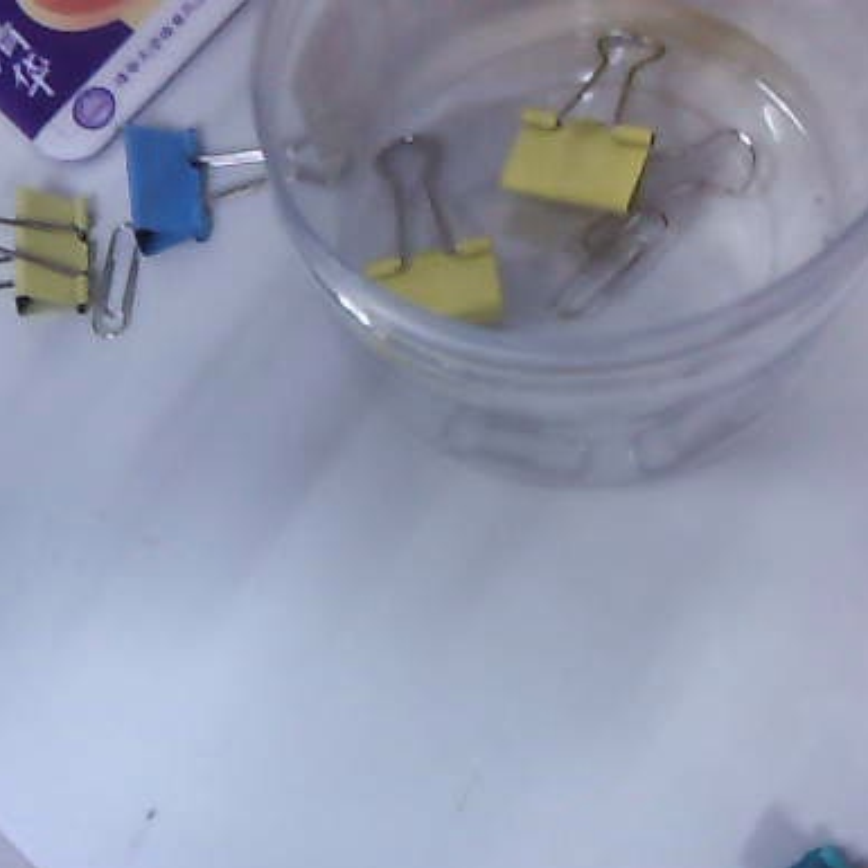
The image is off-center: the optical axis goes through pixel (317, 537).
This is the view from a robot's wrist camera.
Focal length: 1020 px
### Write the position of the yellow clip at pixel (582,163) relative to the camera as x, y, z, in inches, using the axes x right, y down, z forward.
(2.0, -2.8, 7.8)

